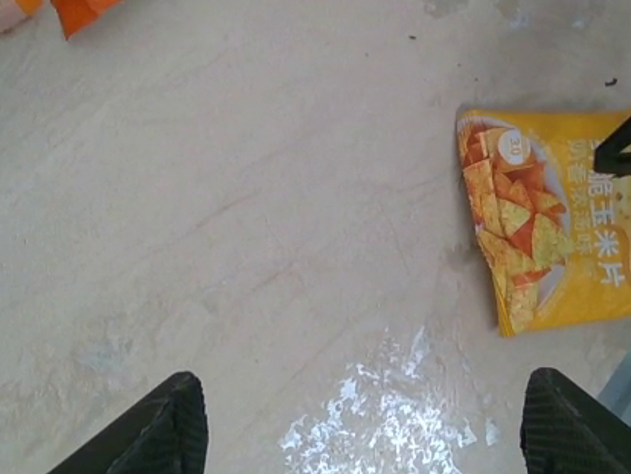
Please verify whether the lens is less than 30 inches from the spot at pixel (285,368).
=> yes
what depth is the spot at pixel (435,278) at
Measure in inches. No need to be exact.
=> 13
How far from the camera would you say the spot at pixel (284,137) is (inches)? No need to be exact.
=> 13
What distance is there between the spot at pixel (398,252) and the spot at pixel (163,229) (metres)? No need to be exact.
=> 0.13
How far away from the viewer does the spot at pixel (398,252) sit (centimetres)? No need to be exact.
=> 34
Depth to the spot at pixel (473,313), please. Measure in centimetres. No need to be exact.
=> 34
